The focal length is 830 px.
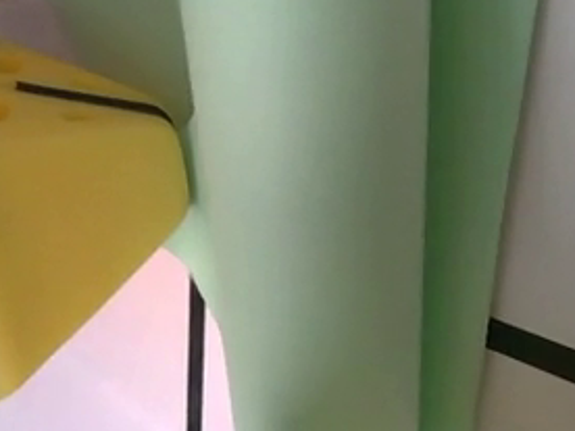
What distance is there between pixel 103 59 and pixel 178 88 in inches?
0.79

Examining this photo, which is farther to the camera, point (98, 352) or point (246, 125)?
point (98, 352)

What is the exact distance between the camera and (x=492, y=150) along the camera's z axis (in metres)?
0.092

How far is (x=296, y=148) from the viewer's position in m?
0.100

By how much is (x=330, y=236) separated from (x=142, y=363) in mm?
66

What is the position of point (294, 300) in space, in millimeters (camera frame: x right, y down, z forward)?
(1, 11, 103)

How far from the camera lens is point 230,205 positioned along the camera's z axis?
0.108 metres

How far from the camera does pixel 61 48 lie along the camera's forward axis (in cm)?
14.7

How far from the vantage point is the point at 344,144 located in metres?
0.097

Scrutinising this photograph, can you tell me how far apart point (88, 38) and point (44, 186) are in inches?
2.08

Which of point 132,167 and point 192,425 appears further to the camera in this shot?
point 192,425

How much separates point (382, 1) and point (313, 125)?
16 millimetres

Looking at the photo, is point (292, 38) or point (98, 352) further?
point (98, 352)

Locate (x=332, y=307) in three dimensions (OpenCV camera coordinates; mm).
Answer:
(5, 11, 101)

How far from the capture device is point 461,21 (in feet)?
0.299

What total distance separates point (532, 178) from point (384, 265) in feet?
0.063

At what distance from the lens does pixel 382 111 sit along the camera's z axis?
0.095m

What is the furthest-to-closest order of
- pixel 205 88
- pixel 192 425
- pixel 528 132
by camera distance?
pixel 192 425 > pixel 205 88 > pixel 528 132

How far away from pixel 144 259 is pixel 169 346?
3.7 centimetres

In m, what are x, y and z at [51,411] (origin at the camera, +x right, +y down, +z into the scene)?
(-0.053, 0.044, 0.180)

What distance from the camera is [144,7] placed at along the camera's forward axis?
12.9 centimetres

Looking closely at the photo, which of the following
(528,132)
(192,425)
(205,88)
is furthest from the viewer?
(192,425)

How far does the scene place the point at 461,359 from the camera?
0.101m
